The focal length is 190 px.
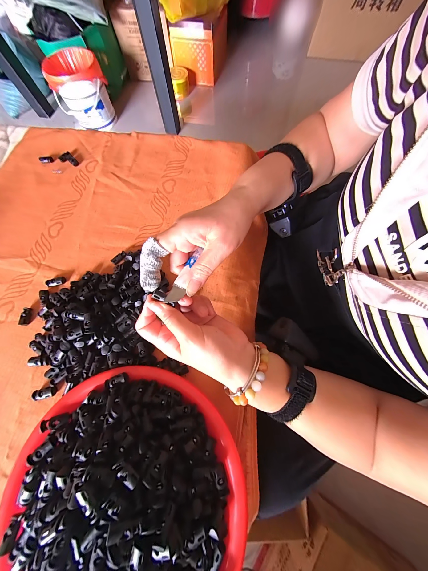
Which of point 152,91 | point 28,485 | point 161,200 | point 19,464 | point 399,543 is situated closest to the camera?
point 28,485

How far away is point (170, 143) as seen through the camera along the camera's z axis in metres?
0.418

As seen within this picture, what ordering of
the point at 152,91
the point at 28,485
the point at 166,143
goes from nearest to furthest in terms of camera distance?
the point at 28,485 < the point at 166,143 < the point at 152,91

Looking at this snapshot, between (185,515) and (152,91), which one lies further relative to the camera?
(152,91)

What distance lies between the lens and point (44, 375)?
27.2cm

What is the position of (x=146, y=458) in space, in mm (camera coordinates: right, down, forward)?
(-67, 172, 191)

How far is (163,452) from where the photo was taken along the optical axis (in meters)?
0.195

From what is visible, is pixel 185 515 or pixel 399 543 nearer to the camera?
pixel 185 515

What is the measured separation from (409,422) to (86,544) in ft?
1.034

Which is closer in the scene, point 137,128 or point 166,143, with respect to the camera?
point 166,143

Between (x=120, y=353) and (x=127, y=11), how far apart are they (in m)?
1.845

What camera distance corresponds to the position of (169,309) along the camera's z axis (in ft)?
0.651

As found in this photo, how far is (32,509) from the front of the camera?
19.8cm

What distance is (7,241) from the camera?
0.350 m

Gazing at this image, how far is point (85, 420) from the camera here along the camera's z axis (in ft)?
0.711

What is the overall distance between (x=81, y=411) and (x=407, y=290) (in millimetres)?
338

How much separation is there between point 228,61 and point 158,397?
2.064 metres

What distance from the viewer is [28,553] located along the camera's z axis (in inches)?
7.42

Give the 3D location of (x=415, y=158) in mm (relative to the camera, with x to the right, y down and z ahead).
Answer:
(137, -87, 130)

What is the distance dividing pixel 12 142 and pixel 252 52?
6.443ft

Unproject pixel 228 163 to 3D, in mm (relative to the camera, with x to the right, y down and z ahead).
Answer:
(29, -247, 386)

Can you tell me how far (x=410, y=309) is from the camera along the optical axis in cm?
14.8

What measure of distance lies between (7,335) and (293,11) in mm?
2604
